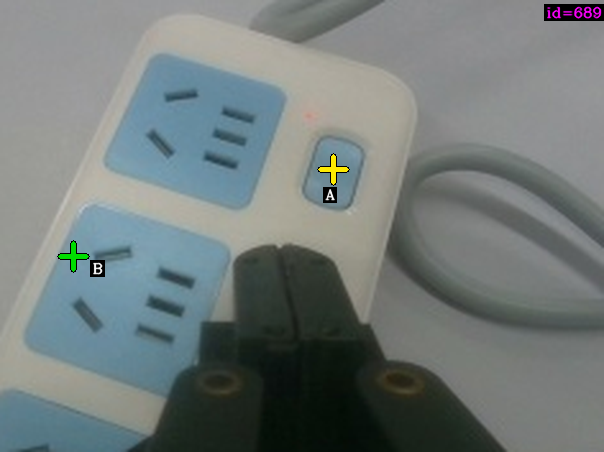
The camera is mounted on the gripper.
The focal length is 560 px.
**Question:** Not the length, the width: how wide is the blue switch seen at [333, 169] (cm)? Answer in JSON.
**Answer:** {"estimate_cm": 1}

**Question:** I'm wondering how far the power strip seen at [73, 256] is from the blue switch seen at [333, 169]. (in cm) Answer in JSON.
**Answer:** {"estimate_cm": 6}

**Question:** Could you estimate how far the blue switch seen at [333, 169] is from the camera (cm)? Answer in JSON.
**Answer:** {"estimate_cm": 13}

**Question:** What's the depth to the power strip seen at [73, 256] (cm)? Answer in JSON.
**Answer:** {"estimate_cm": 12}

